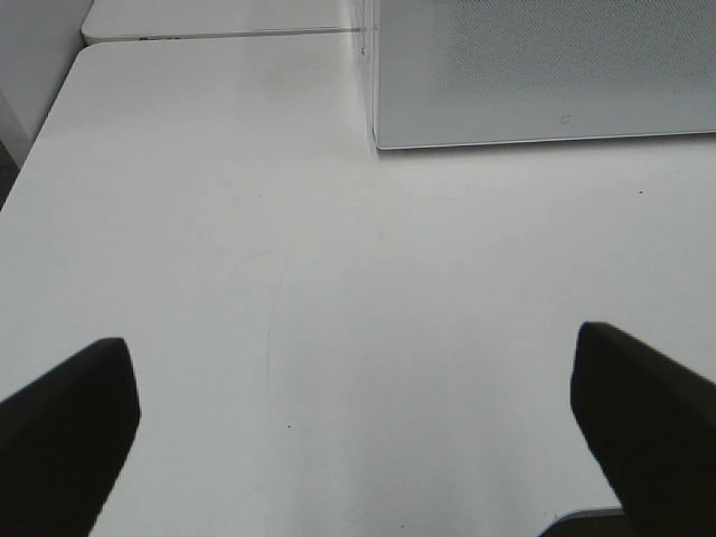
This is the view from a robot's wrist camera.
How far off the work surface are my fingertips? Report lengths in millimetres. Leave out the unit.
248

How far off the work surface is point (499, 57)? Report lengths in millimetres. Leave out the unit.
105

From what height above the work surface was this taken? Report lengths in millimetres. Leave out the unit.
360

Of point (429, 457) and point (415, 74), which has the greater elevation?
point (415, 74)

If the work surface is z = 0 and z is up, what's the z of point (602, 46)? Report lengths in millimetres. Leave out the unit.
110

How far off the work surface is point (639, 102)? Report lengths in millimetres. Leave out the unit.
51

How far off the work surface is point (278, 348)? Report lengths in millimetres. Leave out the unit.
0

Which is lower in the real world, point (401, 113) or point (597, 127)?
point (597, 127)

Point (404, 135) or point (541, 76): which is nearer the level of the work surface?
point (404, 135)

